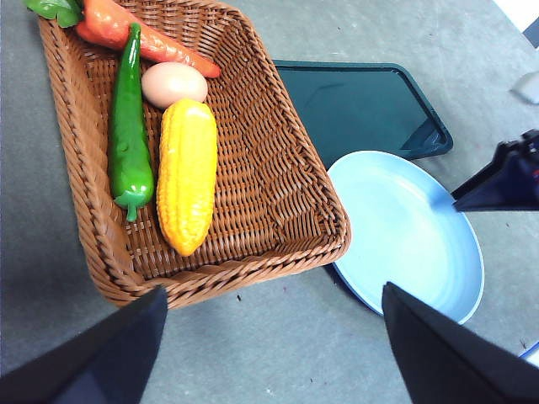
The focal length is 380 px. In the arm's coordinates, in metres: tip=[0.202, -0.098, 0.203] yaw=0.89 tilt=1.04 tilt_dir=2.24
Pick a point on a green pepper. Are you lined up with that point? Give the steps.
Green pepper: at (130, 167)
Going straight down, the gripper lands at: (183, 399)
Gap right in the picture ≈ -0.069 m
Gap up in the picture ≈ 0.145 m
Picture right, in the arm's axes = (cos(yaw), sin(yaw)) = (cos(0.89), sin(0.89)) = (0.629, 0.777)
Picture up, in the arm's axes = (-sin(yaw), cos(yaw)) = (-0.777, 0.629)
Move = gap right * picture right + gap up * picture up = -0.069 * (0.629, 0.777) + 0.145 * (-0.777, 0.629) = (-0.156, 0.038) m
Goal = tip + move = (0.202, -0.098) + (-0.156, 0.038) = (0.046, -0.060) m
Length of the move = sqrt((-0.156)^2 + 0.038^2) = 0.161 m
Lined up (within 0.02 m)? 0.161 >= 0.02, so no
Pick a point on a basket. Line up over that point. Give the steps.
Basket: at (280, 225)
Going straight down, the gripper lands at: (183, 399)
Gap right in the picture ≈ 0.064 m
Gap up in the picture ≈ 0.145 m
Picture right, in the arm's axes = (cos(yaw), sin(yaw)) = (cos(0.89), sin(0.89)) = (0.629, 0.777)
Picture up, in the arm's axes = (-sin(yaw), cos(yaw)) = (-0.777, 0.629)
Move = gap right * picture right + gap up * picture up = 0.064 * (0.629, 0.777) + 0.145 * (-0.777, 0.629) = (-0.072, 0.141) m
Goal = tip + move = (0.202, -0.098) + (-0.072, 0.141) = (0.130, 0.043) m
Length of the move = sqrt((-0.072)^2 + 0.141^2) = 0.158 m
Lined up before the move (within 0.02 m)? 0.158 >= 0.02, so no
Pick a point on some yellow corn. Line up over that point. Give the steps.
Yellow corn: at (188, 149)
Going straight down, the gripper lands at: (183, 399)
Gap right in the picture ≈ -0.031 m
Gap up in the picture ≈ 0.164 m
Picture right, in the arm's axes = (cos(yaw), sin(yaw)) = (cos(0.89), sin(0.89)) = (0.629, 0.777)
Picture up, in the arm's axes = (-sin(yaw), cos(yaw)) = (-0.777, 0.629)
Move = gap right * picture right + gap up * picture up = -0.031 * (0.629, 0.777) + 0.164 * (-0.777, 0.629) = (-0.147, 0.079) m
Goal = tip + move = (0.202, -0.098) + (-0.147, 0.079) = (0.055, -0.019) m
Length of the move = sqrt((-0.147)^2 + 0.079^2) = 0.167 m
Lined up before the move (within 0.02 m)? 0.167 >= 0.02, so no
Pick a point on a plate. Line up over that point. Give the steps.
Plate: at (413, 241)
Going straight down, the gripper lands at: (183, 399)
Gap right in the picture ≈ 0.230 m
Gap up in the picture ≈ 0.169 m
Picture right, in the arm's axes = (cos(yaw), sin(yaw)) = (cos(0.89), sin(0.89)) = (0.629, 0.777)
Picture up, in the arm's axes = (-sin(yaw), cos(yaw)) = (-0.777, 0.629)
Move = gap right * picture right + gap up * picture up = 0.230 * (0.629, 0.777) + 0.169 * (-0.777, 0.629) = (0.013, 0.285) m
Goal = tip + move = (0.202, -0.098) + (0.013, 0.285) = (0.215, 0.187) m
Length of the move = sqrt(0.013^2 + 0.285^2) = 0.285 m
Lined up before the move (within 0.02 m)? 0.285 >= 0.02, so no
